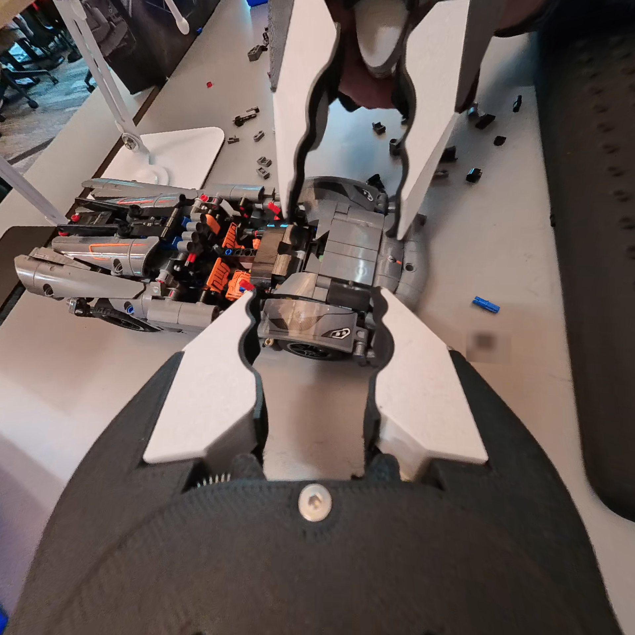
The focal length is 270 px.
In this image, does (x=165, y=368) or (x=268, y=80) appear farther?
(x=268, y=80)

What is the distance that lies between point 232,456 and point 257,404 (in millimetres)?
13

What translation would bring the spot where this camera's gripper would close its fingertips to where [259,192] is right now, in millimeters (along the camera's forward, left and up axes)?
(51, 44, 79)

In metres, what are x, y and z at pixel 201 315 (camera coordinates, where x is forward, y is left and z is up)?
(0.169, 0.073, 0.001)

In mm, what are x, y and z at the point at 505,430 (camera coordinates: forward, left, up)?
(66, -46, -28)

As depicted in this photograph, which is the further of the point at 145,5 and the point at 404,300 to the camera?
the point at 145,5

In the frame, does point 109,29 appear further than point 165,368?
Yes

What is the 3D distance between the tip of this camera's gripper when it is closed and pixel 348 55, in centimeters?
14.6

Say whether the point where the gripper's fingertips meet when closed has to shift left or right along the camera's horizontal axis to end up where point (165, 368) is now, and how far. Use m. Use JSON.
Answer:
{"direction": "left", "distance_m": 0.048}

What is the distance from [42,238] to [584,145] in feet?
1.81

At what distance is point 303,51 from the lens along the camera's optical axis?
132mm

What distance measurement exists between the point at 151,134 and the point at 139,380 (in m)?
0.35

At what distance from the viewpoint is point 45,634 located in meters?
0.04

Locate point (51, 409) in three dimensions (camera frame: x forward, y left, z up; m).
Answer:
(0.225, 0.224, -0.078)

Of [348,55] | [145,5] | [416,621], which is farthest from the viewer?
[145,5]

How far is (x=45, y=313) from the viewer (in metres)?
0.28

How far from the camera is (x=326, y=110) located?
0.17 metres

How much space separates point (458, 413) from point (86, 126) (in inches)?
25.46

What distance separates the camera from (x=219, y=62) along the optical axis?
1.376 ft

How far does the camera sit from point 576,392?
0.15 meters

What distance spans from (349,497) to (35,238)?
48.0 centimetres

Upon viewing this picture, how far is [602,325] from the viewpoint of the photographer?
14.5 centimetres

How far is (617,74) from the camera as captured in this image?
20.6 centimetres

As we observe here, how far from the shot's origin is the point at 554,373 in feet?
0.51

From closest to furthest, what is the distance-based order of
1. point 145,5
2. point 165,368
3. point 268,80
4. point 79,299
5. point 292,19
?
1. point 165,368
2. point 292,19
3. point 79,299
4. point 268,80
5. point 145,5

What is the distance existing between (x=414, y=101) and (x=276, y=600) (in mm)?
182

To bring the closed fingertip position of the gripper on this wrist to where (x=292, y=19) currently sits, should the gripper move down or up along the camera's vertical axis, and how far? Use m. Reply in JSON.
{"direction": "up", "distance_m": 0.129}
